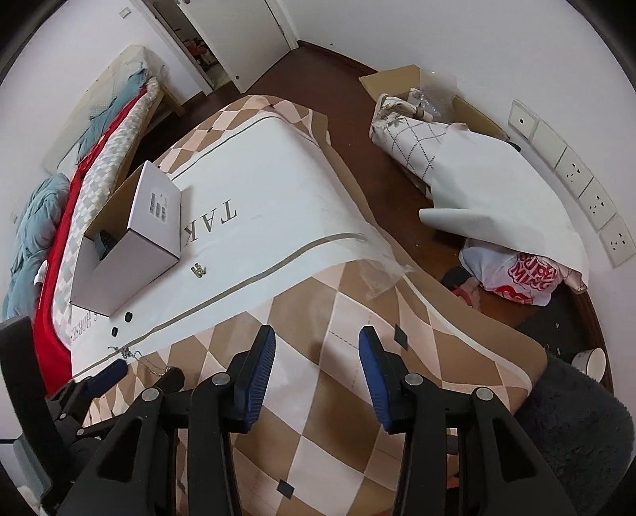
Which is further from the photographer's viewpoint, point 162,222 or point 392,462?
point 162,222

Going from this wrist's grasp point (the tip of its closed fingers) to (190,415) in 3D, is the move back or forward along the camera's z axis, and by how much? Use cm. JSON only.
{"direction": "back", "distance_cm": 7.2}

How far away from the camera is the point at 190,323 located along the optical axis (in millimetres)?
200

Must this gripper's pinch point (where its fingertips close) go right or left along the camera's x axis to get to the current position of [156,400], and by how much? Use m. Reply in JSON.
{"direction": "left", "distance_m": 0.056}

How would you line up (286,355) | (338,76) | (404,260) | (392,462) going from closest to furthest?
(392,462) → (286,355) → (404,260) → (338,76)

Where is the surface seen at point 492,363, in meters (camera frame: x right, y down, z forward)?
(0.135, 0.072, 0.142)

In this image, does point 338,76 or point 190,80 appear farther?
point 190,80

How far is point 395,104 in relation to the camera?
20.58 inches

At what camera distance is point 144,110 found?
95.3 cm

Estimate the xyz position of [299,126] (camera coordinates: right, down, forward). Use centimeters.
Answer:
(-2.9, -24.6, 37.1)

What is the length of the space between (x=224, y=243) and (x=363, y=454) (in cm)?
20.8

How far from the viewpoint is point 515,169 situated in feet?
1.22

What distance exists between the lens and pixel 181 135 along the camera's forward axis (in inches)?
55.90

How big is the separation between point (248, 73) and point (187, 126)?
0.61 m

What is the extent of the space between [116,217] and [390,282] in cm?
36.6

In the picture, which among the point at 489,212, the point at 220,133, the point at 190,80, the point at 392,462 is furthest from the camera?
the point at 190,80

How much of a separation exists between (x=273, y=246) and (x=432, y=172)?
0.45m

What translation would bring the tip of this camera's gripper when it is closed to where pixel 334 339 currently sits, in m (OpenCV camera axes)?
(0.010, 0.008, 0.024)

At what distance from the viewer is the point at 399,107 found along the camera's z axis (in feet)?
1.74

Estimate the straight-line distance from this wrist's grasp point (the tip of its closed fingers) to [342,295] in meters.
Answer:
0.04

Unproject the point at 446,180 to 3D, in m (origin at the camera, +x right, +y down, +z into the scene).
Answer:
(0.278, -0.193, 0.449)

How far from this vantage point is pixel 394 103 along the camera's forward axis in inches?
20.57

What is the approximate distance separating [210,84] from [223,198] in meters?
2.31

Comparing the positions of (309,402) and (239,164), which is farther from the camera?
(239,164)

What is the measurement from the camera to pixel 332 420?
0.14 meters

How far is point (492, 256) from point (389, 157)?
49.4 centimetres

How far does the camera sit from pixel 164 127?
1.68 m
